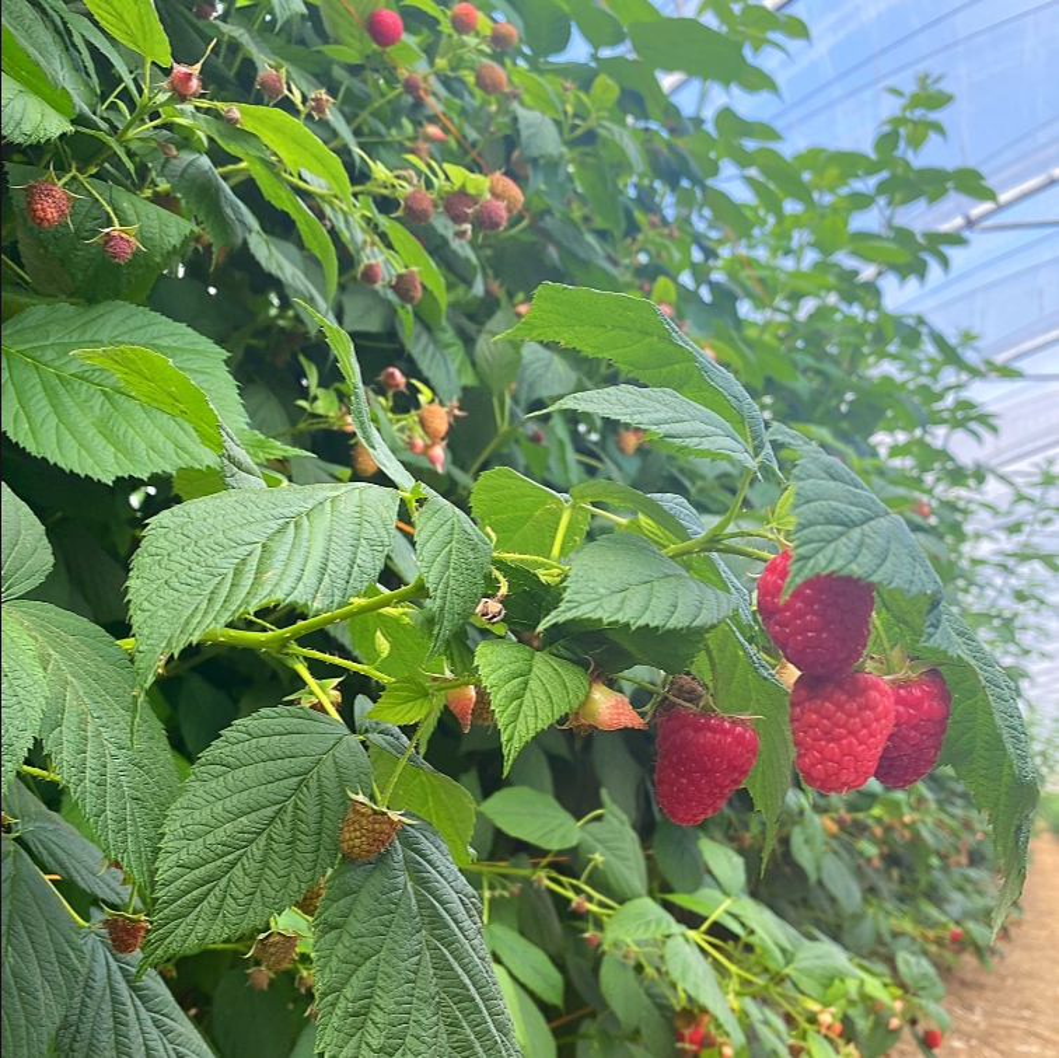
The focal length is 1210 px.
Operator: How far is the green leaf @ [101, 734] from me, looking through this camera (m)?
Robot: ~0.243 m.
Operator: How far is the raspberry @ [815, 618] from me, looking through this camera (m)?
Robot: ~0.259 m.
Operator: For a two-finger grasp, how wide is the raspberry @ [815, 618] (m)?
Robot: ~0.021 m.
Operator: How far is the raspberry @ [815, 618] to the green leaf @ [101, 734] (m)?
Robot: ~0.150 m.
